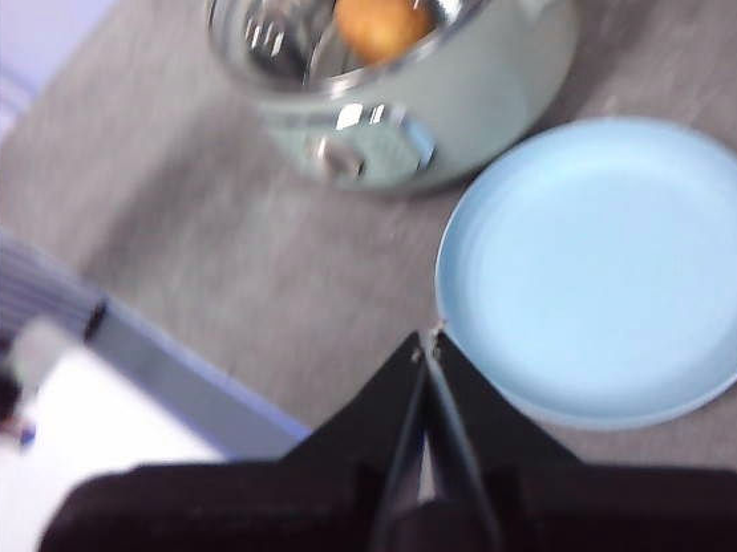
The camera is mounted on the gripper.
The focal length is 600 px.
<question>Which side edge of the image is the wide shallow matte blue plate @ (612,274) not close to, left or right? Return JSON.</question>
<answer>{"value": "left"}</answer>
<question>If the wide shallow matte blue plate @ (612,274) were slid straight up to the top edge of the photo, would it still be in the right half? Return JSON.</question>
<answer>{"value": "yes"}</answer>
